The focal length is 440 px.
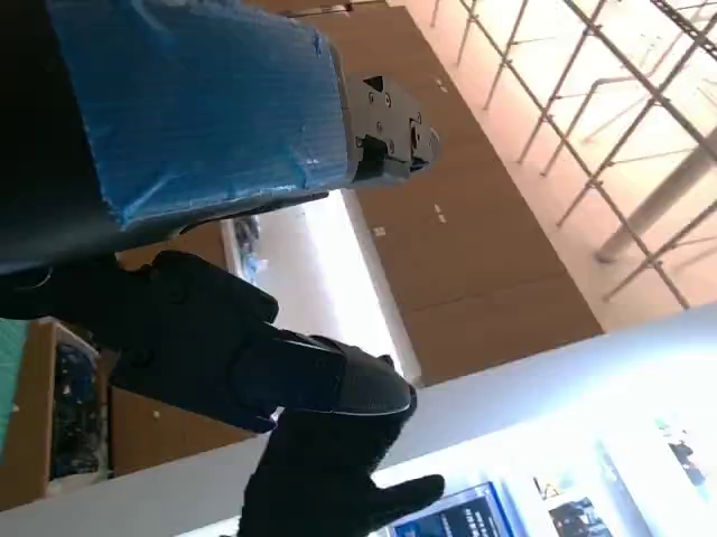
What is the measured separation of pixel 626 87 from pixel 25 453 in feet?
11.01

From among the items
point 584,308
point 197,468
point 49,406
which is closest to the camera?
point 197,468

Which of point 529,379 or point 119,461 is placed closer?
point 529,379

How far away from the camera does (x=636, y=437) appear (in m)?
1.27

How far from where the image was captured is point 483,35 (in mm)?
3086

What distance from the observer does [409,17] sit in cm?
282.6

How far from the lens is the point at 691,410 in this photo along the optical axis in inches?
49.03

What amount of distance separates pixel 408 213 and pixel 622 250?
1292 millimetres

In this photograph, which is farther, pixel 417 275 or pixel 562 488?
pixel 417 275

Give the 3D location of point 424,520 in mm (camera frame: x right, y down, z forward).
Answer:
(167, 624, 1089)

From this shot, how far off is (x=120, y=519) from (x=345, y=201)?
1631 mm

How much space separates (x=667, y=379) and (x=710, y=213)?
5.519ft

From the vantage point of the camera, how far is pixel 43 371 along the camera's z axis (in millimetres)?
1413

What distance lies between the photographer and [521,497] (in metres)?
1.15

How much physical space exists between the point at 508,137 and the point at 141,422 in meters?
2.56

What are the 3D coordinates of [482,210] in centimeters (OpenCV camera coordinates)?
(60.2, -29.1, 211.2)

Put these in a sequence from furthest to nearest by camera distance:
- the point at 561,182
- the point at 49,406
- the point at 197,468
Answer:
the point at 561,182, the point at 49,406, the point at 197,468

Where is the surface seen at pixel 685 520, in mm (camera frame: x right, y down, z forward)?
(881, 671, 1172)

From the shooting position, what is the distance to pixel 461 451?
1.02 meters

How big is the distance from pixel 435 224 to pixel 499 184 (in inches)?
16.66

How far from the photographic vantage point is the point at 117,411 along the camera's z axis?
1660mm

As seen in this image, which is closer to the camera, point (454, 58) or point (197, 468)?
point (197, 468)

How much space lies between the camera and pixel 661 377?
1099 millimetres
